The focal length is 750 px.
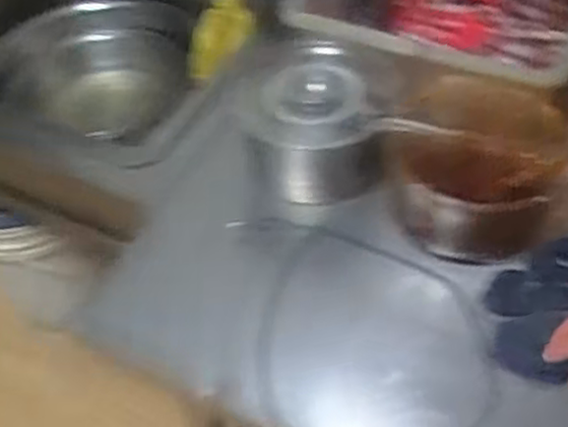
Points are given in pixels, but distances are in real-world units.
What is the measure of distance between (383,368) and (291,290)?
12.6 centimetres

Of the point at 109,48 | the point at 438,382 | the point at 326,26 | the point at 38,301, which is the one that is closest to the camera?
the point at 438,382

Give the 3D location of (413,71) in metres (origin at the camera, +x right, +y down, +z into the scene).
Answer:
(0.141, -0.154, 0.820)

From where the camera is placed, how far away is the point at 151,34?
4.840ft

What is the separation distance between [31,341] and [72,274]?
29.3 centimetres

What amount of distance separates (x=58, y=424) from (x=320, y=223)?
1.11 meters

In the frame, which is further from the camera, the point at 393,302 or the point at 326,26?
the point at 326,26

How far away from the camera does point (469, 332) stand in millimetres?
709

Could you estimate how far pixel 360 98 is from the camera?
809mm

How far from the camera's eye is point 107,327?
742mm

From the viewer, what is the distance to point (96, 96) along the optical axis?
1.45 meters

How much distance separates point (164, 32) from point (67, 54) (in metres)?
0.20

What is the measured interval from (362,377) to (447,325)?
98 millimetres

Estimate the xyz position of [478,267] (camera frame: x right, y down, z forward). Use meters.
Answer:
(0.196, 0.054, 0.758)

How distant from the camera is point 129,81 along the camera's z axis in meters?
1.47

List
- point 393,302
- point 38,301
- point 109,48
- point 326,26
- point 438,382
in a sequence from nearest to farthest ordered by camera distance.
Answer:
1. point 438,382
2. point 393,302
3. point 326,26
4. point 109,48
5. point 38,301

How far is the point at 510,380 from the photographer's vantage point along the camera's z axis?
0.67 m

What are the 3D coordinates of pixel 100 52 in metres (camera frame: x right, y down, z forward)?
(-0.354, -0.310, 1.456)

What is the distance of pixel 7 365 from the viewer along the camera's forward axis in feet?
5.78

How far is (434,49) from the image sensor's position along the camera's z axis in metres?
0.87

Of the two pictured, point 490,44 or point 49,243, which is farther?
point 49,243

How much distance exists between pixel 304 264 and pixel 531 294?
0.23 metres

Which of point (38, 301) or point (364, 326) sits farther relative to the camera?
point (38, 301)
